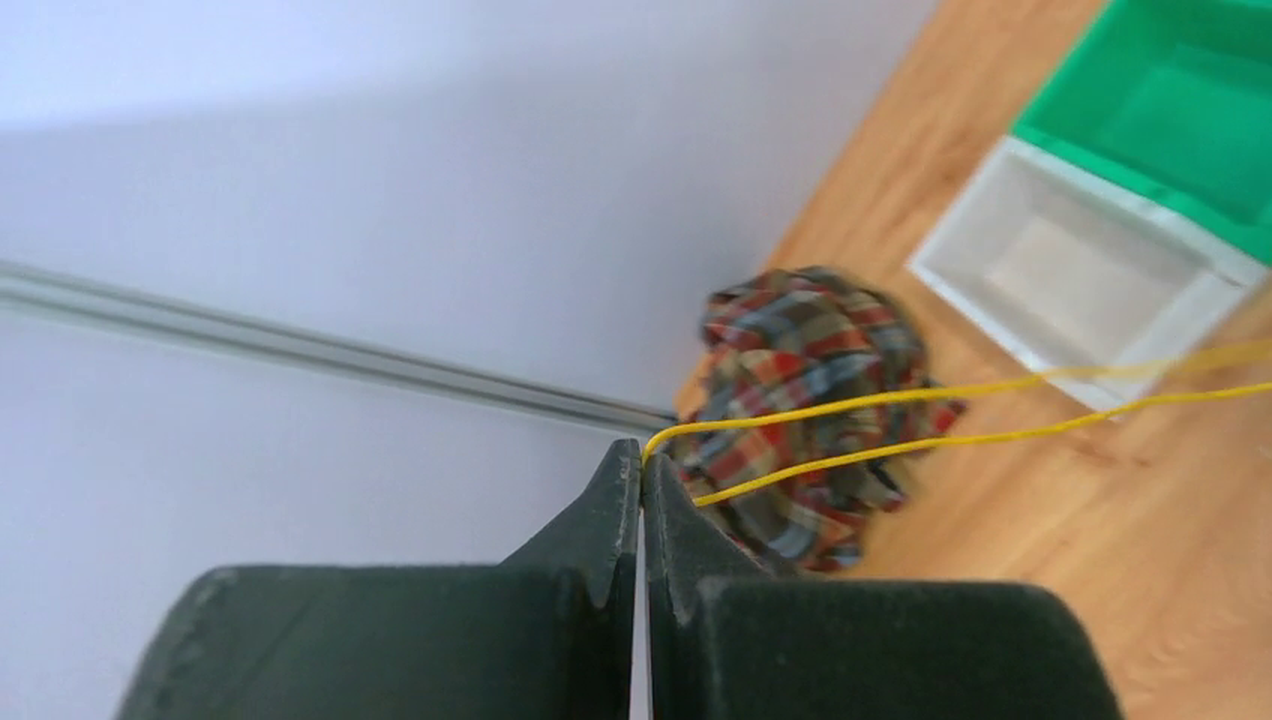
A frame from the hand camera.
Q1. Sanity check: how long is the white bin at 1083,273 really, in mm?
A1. close to 182 mm

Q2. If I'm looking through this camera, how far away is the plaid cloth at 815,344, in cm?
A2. I'd say 58.5 cm.

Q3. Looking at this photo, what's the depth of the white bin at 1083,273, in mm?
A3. 484 mm, roughly.

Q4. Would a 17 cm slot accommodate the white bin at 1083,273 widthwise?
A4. yes

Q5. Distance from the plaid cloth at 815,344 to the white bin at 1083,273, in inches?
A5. Around 8.3 in.

